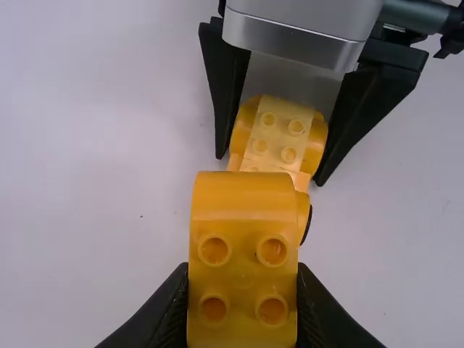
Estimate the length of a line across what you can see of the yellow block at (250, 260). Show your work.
Actual size: about 3.2 cm
Edge pixels: (189, 258), (297, 262)
Size in pixels = sqrt((297 - 189)^2 + (262 - 258)^2) = 108 px
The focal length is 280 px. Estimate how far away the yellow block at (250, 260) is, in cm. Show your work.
Distance from the camera = focal length * actual size / size in pixels = 280 * 3.2 / 108 = 8.3 cm
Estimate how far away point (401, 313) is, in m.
0.174
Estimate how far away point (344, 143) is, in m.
0.158
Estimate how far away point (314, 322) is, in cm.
6.3
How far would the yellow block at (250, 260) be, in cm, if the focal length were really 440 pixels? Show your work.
Distance from the camera = focal length * actual size / size in pixels = 440 * 3.2 / 108 = 13.0 cm
